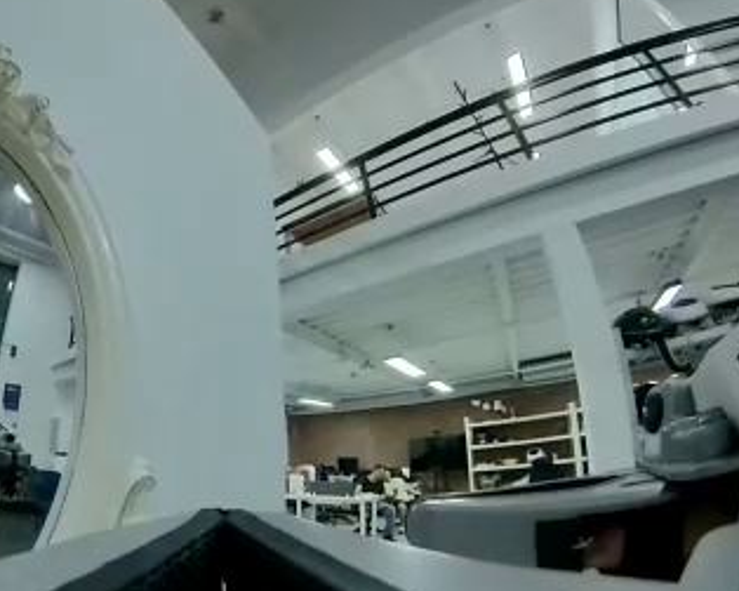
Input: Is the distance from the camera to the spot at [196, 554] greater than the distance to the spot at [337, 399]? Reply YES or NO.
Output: NO.
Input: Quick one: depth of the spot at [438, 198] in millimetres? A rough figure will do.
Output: 2703
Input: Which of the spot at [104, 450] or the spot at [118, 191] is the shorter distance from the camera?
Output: spot at [104, 450]
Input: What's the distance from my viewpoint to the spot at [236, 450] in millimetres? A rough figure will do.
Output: 488
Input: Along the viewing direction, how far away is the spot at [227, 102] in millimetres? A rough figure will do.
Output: 794
